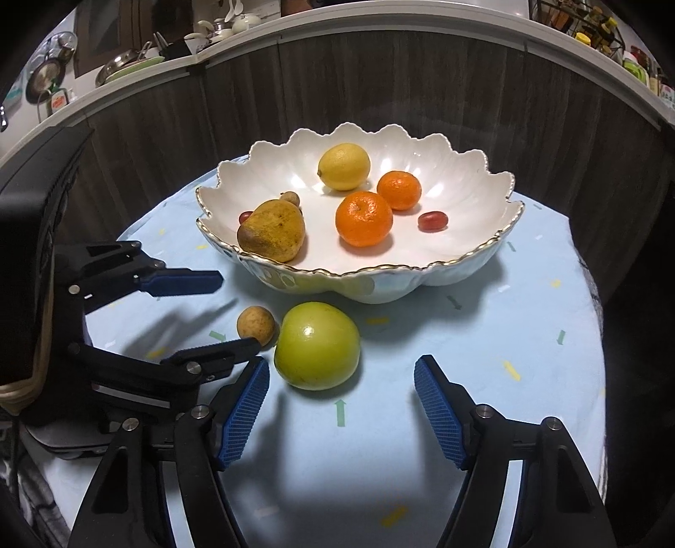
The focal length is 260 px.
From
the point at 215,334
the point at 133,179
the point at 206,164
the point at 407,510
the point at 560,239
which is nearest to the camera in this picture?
the point at 407,510

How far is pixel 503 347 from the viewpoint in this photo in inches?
5.82

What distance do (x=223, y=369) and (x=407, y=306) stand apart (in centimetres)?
12.5

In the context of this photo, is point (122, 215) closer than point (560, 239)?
No

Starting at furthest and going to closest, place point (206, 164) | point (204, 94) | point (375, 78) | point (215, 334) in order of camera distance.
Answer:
point (206, 164), point (204, 94), point (375, 78), point (215, 334)

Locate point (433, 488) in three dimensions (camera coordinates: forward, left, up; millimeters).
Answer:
(97, -46, -100)

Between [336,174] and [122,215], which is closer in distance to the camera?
[336,174]

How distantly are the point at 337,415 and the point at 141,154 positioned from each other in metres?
0.909

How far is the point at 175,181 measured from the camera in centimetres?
72.7

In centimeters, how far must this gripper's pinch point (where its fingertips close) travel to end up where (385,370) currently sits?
3.3

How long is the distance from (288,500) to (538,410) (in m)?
0.151

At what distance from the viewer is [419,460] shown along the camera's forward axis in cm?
10.9

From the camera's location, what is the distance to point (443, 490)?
3.76 inches

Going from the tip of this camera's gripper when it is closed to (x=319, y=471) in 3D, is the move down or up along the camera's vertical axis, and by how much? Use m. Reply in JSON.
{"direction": "down", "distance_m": 0.056}

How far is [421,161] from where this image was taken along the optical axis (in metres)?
0.278

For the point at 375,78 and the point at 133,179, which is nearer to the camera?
the point at 375,78

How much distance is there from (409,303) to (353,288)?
6.8 centimetres

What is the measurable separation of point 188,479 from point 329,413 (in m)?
0.094

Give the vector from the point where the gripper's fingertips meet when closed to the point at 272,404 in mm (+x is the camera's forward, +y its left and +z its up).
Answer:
(7, 41, -29)

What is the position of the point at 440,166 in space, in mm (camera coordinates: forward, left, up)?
(261, -115, 143)

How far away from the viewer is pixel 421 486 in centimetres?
9.9

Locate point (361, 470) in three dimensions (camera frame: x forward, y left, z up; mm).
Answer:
(109, -10, -91)

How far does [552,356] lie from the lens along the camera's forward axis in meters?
0.134

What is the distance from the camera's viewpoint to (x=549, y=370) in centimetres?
12.7

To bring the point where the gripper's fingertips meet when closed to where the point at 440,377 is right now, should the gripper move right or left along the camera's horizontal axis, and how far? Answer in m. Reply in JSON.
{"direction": "right", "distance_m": 0.039}

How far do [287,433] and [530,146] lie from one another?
609 mm

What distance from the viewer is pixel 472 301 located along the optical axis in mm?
178
